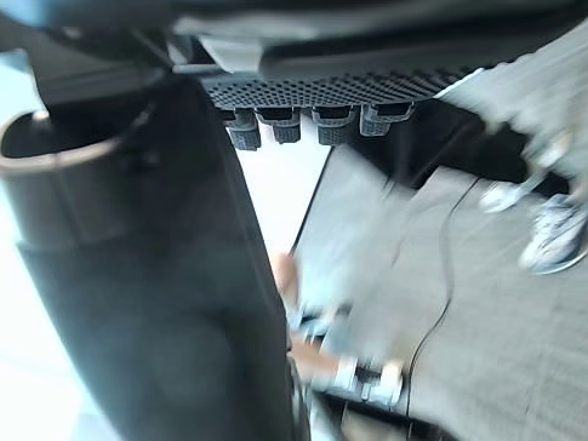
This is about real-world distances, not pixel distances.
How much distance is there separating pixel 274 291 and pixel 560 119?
4.106ft

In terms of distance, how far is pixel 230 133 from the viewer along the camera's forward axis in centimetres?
12.1

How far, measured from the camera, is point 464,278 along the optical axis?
116.6cm

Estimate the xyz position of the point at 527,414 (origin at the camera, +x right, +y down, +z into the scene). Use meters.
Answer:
(0.519, 0.431, 0.812)

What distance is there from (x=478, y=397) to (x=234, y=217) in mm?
1113

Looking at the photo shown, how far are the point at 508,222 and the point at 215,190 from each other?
47.21 inches

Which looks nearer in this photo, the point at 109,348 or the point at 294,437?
the point at 109,348

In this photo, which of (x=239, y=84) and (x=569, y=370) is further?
(x=569, y=370)

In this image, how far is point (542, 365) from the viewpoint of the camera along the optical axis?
0.816m

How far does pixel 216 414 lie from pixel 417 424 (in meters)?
0.512

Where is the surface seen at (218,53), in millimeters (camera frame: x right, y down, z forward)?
(-11, -25, 54)

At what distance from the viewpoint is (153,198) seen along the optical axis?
0.058 metres

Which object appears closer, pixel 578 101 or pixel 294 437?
pixel 294 437

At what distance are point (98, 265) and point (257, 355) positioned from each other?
0.032 metres

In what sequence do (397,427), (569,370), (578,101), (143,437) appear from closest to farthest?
(143,437) < (397,427) < (569,370) < (578,101)

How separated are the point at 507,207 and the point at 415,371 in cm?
61.4

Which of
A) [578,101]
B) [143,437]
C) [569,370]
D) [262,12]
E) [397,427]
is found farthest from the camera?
[578,101]

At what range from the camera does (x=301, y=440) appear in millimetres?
85

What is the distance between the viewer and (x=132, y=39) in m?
0.049

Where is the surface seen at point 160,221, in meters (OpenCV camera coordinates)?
(-0.021, 0.000, 0.059)

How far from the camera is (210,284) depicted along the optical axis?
0.210 feet

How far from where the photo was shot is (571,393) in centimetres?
73.7

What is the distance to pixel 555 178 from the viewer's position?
825mm
